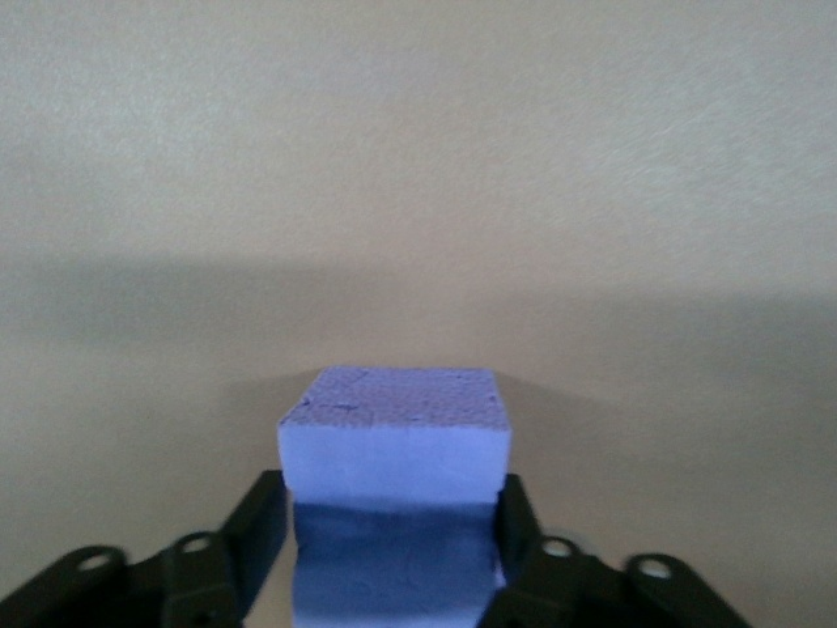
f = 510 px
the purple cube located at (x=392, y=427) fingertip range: 0.05 meters.
